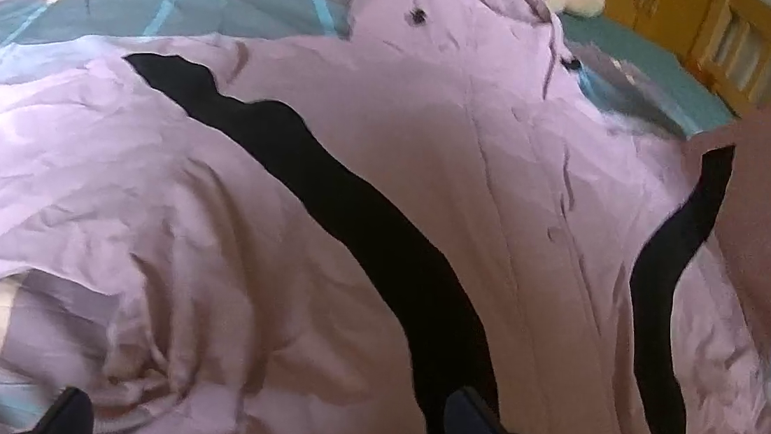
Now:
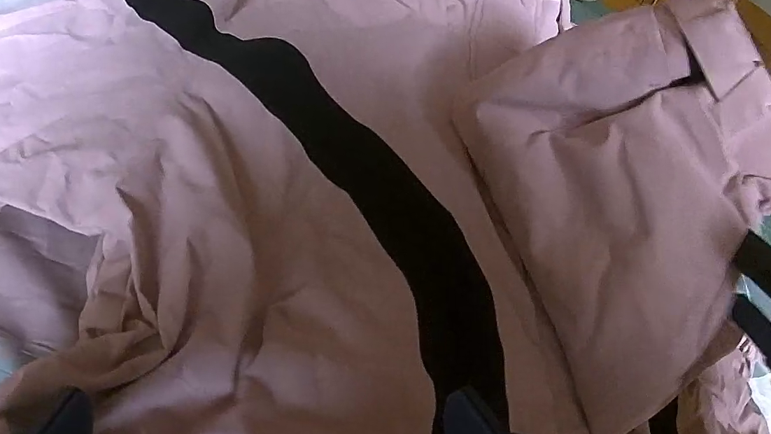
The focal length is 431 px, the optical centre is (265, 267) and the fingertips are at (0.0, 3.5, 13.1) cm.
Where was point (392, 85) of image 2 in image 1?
[388, 134]
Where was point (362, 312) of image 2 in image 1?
[357, 354]
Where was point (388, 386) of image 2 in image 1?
[380, 419]
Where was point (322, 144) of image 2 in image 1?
[319, 199]
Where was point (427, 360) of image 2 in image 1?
[419, 394]
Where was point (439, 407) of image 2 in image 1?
[431, 433]
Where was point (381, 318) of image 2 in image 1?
[375, 358]
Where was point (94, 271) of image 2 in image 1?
[115, 327]
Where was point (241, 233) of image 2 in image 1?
[242, 289]
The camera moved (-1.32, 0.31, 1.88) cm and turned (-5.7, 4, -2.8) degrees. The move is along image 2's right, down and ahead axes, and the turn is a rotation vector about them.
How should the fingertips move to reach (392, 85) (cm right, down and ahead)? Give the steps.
Match in image 1: (388, 134)
Lens distortion: too large to triangulate
Estimated depth ≈ 25.5 cm
Right of the camera ≈ 8.3 cm
Down from the camera ≈ -11.8 cm
Offset = (right, down, depth) − fingertips = (8.3, -11.8, 25.5) − (0.0, 3.5, 13.1) = (8.3, -15.3, 12.4) cm
Between the fingers? no
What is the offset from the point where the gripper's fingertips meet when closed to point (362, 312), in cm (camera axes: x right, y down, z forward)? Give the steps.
Match in image 1: (357, 354)
Lens distortion: small
Corrected for the turn = (357, 354) rotated by (5.7, -4, 2.8) degrees = (322, 313)
Disparity in x = 322 − 362 = -40 px
Pixels from centre = 322 − 265 = 57 px
Depth = (focal length × move right − pixels from centre × move ahead) ÷ disparity = (431 × (-1.32) − 57 × 1.88) ÷ (-40) = (-568.92 − 107.16) ÷ (-40) = -676.08 ÷ (-40) = 16.9 cm
Right of the camera = (x − centre x) × depth ÷ focal length = (362 − 265) × 16.9 ÷ 431 = 3.8 cm
Down from the camera = (y − centre y) × depth ÷ focal length = (312 − 267) × 16.9 ÷ 431 = 1.8 cm
Offset = (right, down, depth) − fingertips = (3.8, 1.8, 16.9) − (0.0, 3.5, 13.1) = (3.8, -1.7, 3.8) cm
Between the fingers? no
